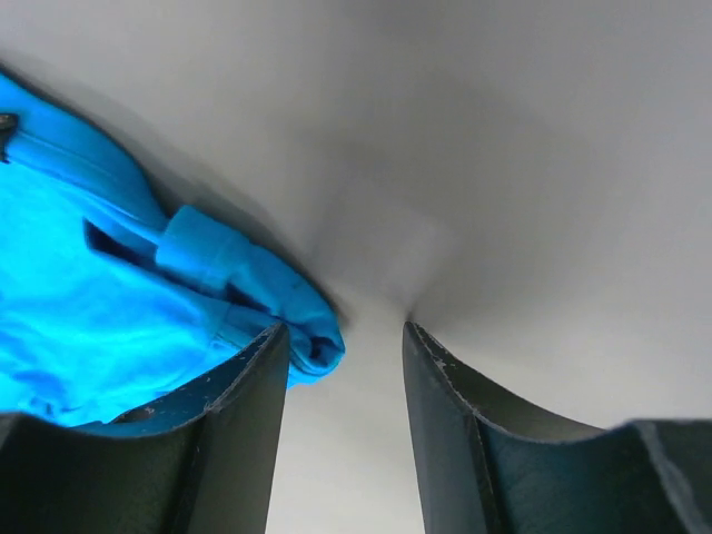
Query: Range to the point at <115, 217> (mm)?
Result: 147 millimetres
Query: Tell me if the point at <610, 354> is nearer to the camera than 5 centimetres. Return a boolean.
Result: False
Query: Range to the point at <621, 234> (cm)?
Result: 10.7 centimetres
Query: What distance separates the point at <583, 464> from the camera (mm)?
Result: 41 millimetres
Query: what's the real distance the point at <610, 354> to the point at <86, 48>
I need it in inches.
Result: 7.2 inches
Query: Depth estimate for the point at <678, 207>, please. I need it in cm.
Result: 9.9 centimetres
